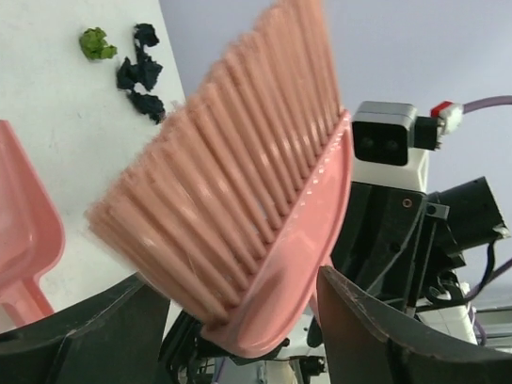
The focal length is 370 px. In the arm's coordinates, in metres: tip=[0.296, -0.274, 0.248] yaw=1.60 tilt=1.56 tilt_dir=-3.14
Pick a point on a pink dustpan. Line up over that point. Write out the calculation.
Pink dustpan: pixel (8, 226)
Where the gripper would land: (242, 270)
Error right in the image ~ 0.050 m (measured in the arm's xy plane; from this camera angle, the point appears left of the landing spot)
Error up in the image ~ 0.110 m
Image right, in the arm's axes = (cos(yaw), sin(yaw)) = (cos(1.60), sin(1.60)) = (-0.029, 1.000)
Image up, in the arm's axes = (-sin(yaw), cos(yaw)) = (-1.000, -0.029)
Move = error right * image right + error up * image up = 0.050 * (-0.029, 1.000) + 0.110 * (-1.000, -0.029) = (-0.111, 0.047) m
Goal = tip + move = (0.296, -0.274) + (-0.111, 0.047) = (0.185, -0.227) m
Distance to move = sqrt((-0.111)**2 + 0.047**2) = 0.121 m
Lined up before moving (within 0.02 m)? 0.121 >= 0.02, so no
